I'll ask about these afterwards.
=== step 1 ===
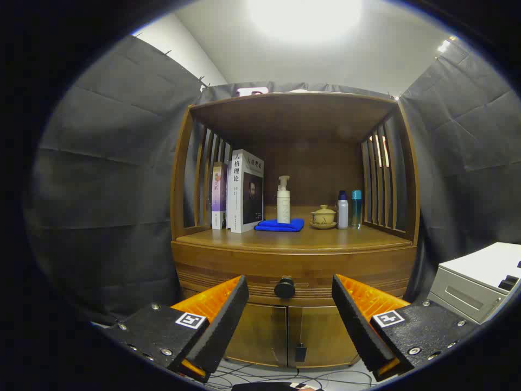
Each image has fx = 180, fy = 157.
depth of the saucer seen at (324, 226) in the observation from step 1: 52.3 centimeters
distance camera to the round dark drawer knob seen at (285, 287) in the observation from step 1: 27.0 centimeters
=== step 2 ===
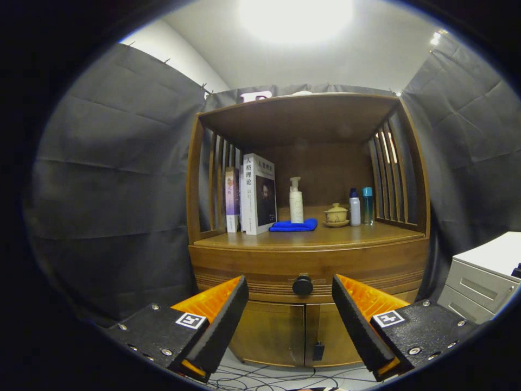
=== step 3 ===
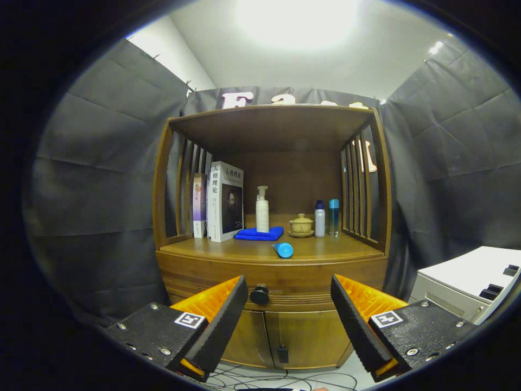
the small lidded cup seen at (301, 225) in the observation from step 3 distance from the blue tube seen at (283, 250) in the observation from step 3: 23.0 centimeters
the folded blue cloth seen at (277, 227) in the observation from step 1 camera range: 53.4 centimeters
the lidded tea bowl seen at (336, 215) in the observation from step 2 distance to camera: 52.7 centimeters
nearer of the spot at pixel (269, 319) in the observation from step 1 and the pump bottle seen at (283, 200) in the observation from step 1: the spot at pixel (269, 319) in the observation from step 1
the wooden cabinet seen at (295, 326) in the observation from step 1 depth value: 29.8 centimeters
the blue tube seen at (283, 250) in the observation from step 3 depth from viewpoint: 34.7 centimeters
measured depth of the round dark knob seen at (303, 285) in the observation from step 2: 27.3 centimeters
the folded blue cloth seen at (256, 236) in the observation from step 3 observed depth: 55.2 centimeters
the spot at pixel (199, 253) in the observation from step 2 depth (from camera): 39.0 centimeters
